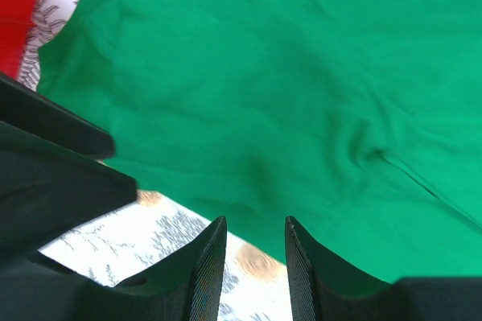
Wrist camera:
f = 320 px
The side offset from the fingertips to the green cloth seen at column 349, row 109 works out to 5.5 centimeters right.
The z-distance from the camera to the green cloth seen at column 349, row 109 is 18.6 centimeters.
